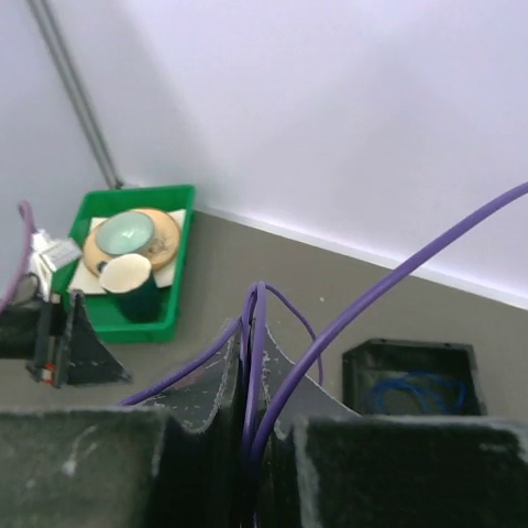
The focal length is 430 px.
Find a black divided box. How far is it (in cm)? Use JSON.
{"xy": [396, 378], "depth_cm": 66.3}
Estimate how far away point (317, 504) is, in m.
0.03
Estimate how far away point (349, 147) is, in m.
0.72
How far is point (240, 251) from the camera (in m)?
0.88
